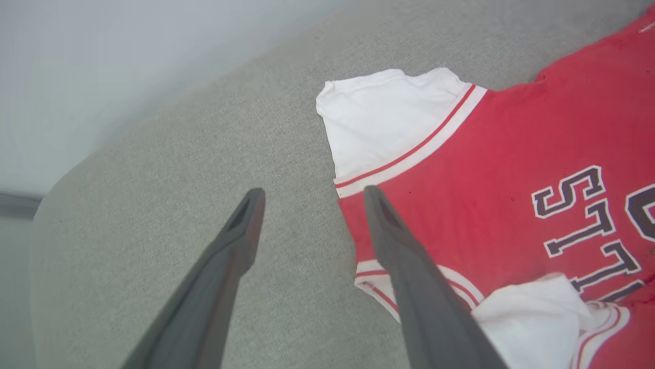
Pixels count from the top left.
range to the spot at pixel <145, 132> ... 32.2 cm
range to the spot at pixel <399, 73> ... 26.9 cm
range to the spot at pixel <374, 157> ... 24.3 cm
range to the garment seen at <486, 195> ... 21.8 cm
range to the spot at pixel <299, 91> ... 29.0 cm
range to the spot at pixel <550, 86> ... 23.5 cm
